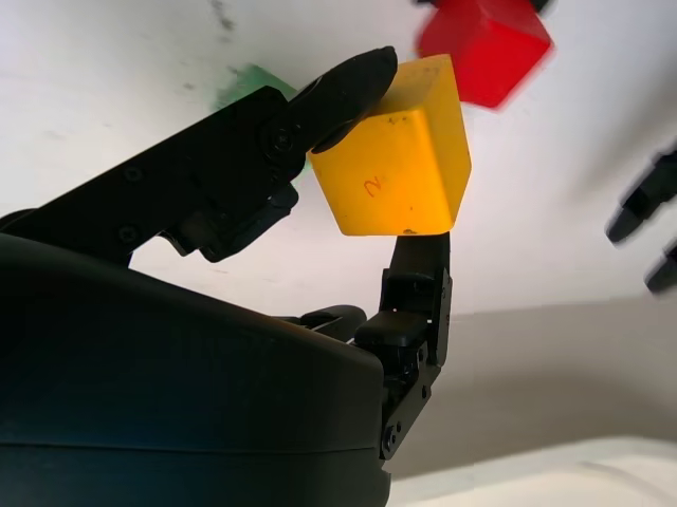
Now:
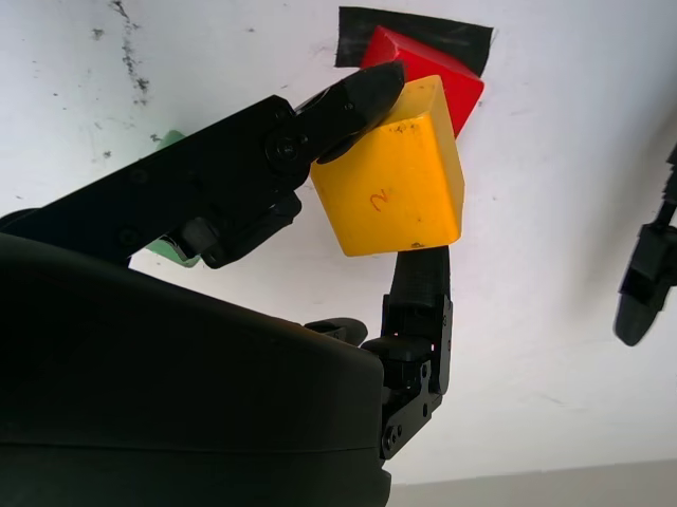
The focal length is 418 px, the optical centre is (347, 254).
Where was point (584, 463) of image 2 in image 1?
[551, 304]
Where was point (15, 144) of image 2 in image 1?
[105, 80]
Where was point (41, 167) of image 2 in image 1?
[128, 99]
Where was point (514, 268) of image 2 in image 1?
[534, 169]
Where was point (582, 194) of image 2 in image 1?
[611, 110]
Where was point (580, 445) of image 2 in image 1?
[551, 293]
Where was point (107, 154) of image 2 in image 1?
[188, 87]
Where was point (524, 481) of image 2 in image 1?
[501, 318]
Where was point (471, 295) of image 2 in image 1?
[492, 190]
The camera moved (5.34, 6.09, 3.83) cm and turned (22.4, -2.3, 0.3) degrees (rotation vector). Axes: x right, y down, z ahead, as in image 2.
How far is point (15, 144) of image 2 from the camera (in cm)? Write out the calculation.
Match in image 1: (105, 80)
Lens distortion: small
Without the rotation = (105, 80) rotated by (-22.4, 2.3, -0.3) degrees = (144, 255)
Parallax in x = 144 - 15 = 129 px
Pixels from centre = 144 - 347 = -203 px
Depth = (focal length * move right - pixels from centre * move ahead) / parallax = (418 * 5.34 - (-203) * 3.83) / 129 = (2232.12 - (-777.49)) / 129 = 3009.61 / 129 = 23.3 cm
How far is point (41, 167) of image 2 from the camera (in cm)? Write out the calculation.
Match in image 1: (128, 99)
Lens distortion: small
Without the rotation = (128, 99) rotated by (-22.4, 2.3, -0.3) degrees = (161, 271)
Parallax in x = 161 - 41 = 120 px
Pixels from centre = 161 - 347 = -186 px
Depth = (focal length * move right - pixels from centre * move ahead) / parallax = (418 * 5.34 - (-186) * 3.83) / 120 = (2232.12 - (-712.38)) / 120 = 2944.5 / 120 = 24.5 cm
